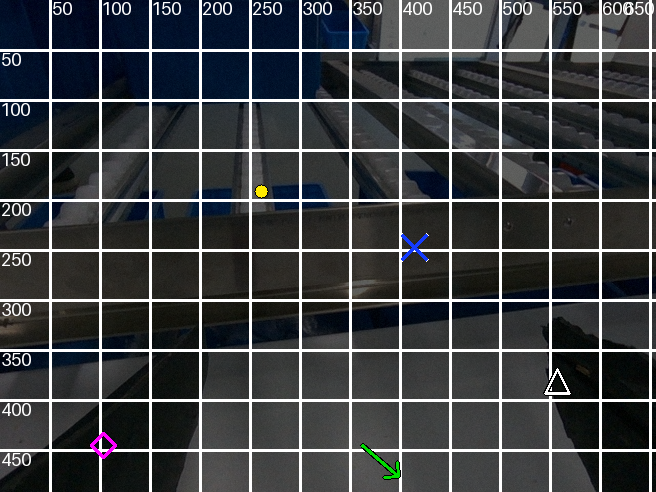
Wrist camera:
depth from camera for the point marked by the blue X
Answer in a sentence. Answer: In this image, the depth of the point marked by the blue X is roughly 0.322 m.
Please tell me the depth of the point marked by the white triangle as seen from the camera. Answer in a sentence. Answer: The distance between the lens and the point marked by the white triangle is 0.094 m.
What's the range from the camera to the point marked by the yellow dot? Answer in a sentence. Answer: The distance between the lens and the point marked by the yellow dot is 0.393 m.
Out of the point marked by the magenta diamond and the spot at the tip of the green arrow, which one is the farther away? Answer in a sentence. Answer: As for the point marked by the magenta diamond and the spot at the tip of the green arrow, the farther away is the spot at the tip of the green arrow.
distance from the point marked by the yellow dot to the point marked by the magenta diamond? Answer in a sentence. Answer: Measured in 3D, the distance from the point marked by the yellow dot to the point marked by the magenta diamond is 0.342 m.
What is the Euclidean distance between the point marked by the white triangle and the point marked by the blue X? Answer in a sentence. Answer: The point marked by the white triangle and the point marked by the blue X are 0.231 m apart.
